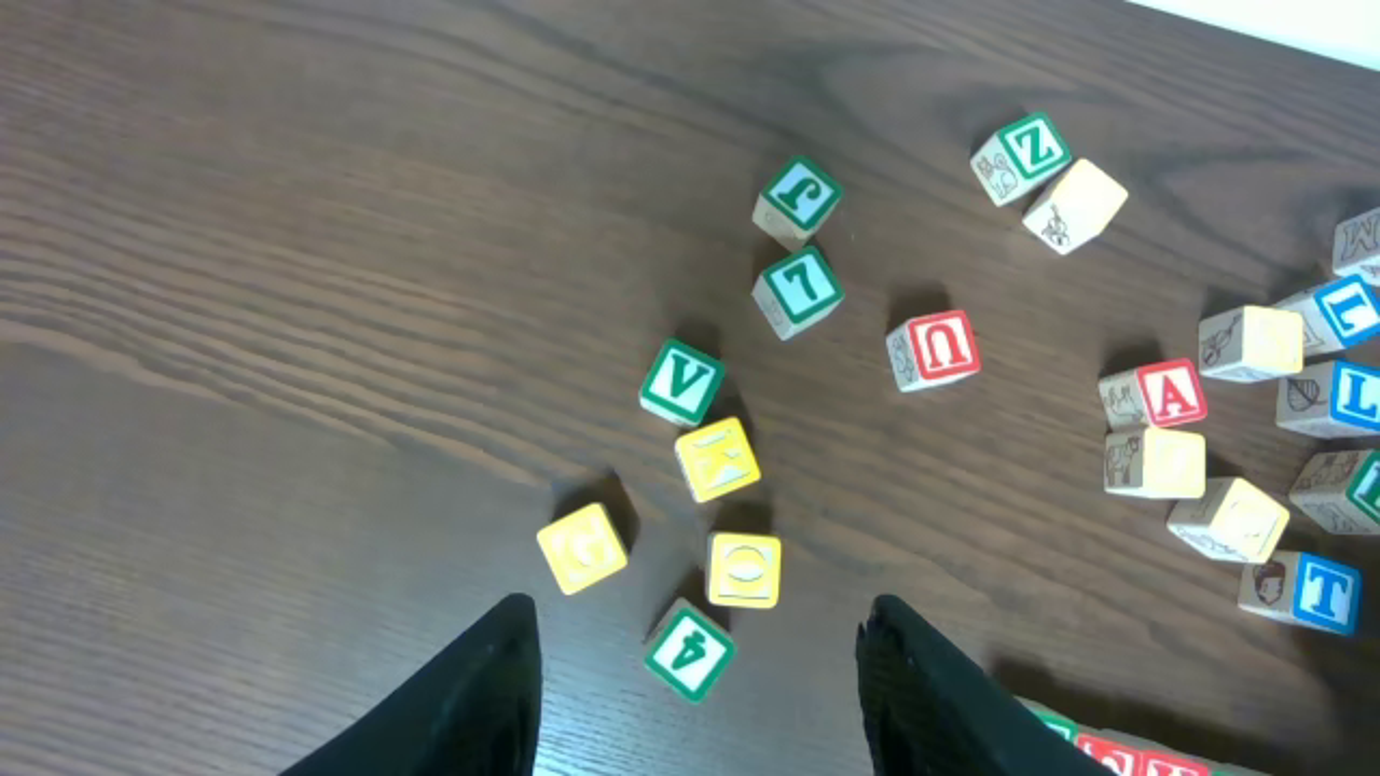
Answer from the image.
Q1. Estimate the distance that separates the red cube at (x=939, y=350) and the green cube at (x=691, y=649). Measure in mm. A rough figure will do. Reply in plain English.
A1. From the red cube at (x=939, y=350) to the green cube at (x=691, y=649) it is 174 mm.

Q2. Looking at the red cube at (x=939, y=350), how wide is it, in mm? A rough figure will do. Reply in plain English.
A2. The red cube at (x=939, y=350) measures 42 mm across.

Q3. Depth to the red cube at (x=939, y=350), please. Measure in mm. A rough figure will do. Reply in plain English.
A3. The distance between the camera and the red cube at (x=939, y=350) comes out to 325 mm.

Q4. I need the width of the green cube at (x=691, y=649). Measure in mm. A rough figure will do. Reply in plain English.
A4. From the image, the width of the green cube at (x=691, y=649) is estimated at 33 mm.

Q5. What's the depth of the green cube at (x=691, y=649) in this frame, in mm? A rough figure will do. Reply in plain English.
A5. The green cube at (x=691, y=649) appears at a camera distance of 295 mm.

